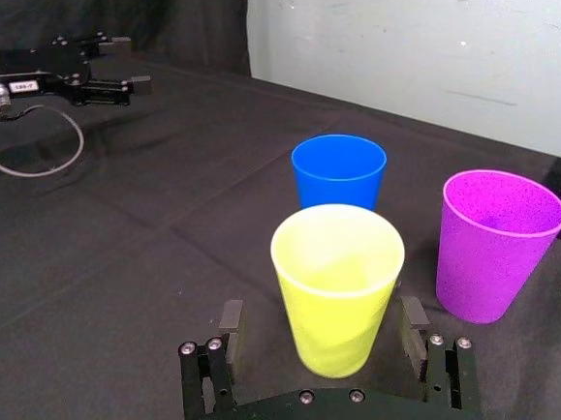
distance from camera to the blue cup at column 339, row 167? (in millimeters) 299 mm
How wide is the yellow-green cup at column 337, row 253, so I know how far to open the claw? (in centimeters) 5.5 cm
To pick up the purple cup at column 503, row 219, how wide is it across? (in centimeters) 5.7 cm
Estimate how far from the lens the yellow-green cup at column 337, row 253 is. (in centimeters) 21.8 cm
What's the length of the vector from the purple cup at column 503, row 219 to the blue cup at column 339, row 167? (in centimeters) 12.0 cm
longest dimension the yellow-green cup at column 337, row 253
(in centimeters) 8.9 cm
